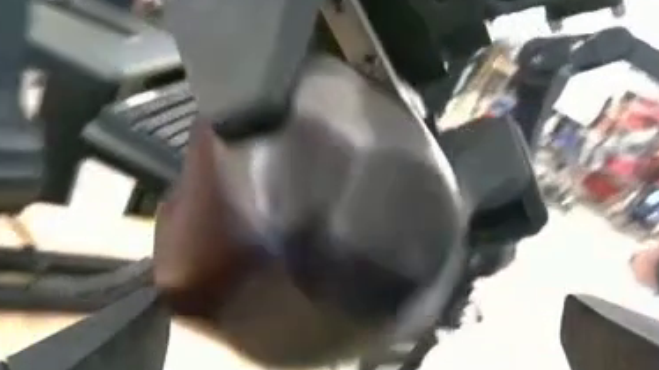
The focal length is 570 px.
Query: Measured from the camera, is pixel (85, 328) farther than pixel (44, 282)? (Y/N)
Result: N.
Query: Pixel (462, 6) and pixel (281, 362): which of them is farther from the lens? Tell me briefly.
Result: Pixel (462, 6), it's more distant.
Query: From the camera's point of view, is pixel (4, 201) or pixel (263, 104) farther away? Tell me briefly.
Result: I'd go with pixel (4, 201).
